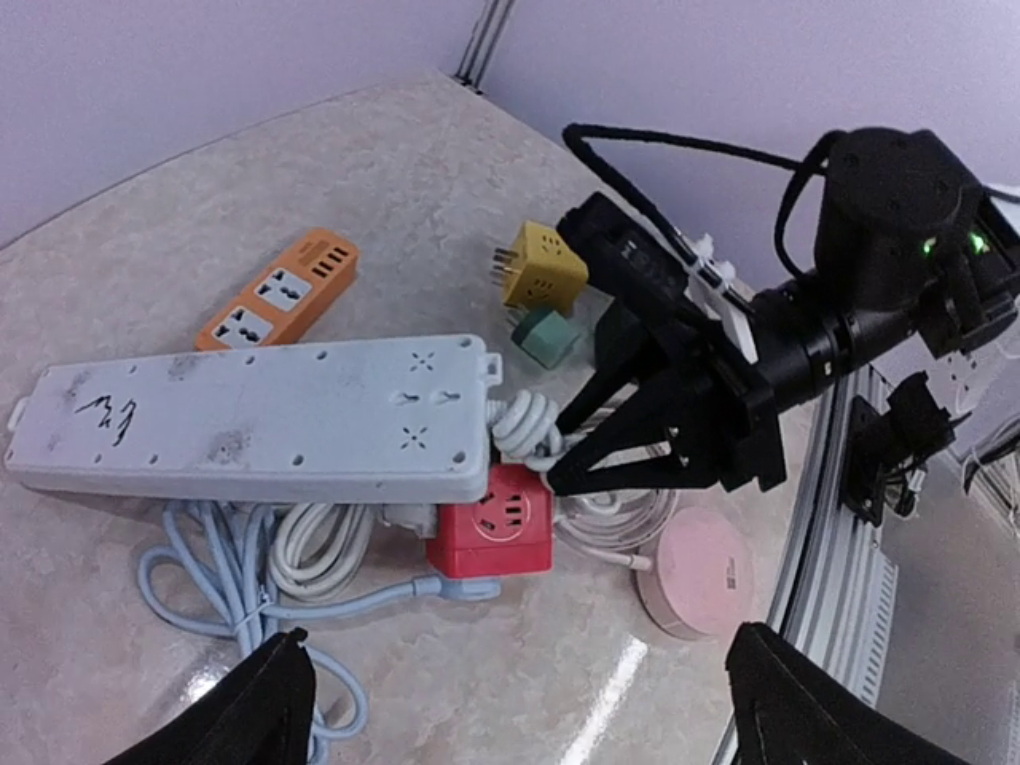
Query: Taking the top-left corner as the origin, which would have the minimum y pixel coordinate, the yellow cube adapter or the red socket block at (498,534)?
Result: the yellow cube adapter
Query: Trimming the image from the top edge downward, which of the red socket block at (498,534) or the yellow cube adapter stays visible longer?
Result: the red socket block
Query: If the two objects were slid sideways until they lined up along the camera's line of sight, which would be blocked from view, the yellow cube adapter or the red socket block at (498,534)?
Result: the yellow cube adapter
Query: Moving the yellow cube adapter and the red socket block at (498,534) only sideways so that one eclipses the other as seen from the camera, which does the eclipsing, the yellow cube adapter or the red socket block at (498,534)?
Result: the red socket block
